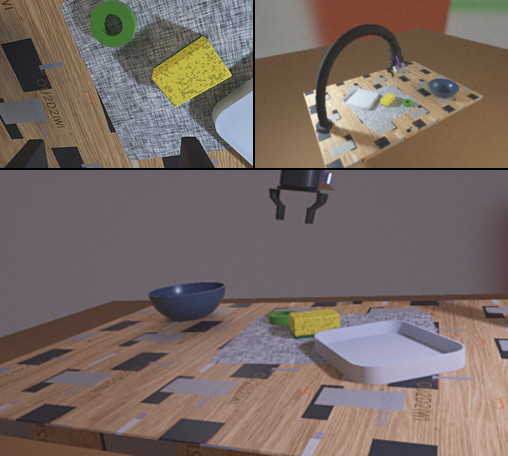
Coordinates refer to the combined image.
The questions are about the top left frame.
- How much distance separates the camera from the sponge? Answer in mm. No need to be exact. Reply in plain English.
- Its depth is about 257mm.
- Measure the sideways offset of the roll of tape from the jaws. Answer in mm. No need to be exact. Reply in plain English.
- About 38mm to the left.
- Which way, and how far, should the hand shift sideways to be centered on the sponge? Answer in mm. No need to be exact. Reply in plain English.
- 84mm to the right, roughly.
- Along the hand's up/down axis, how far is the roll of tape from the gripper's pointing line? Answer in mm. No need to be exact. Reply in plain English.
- 41mm up in the wrist view.
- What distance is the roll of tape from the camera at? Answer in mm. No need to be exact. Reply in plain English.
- That's 278mm.
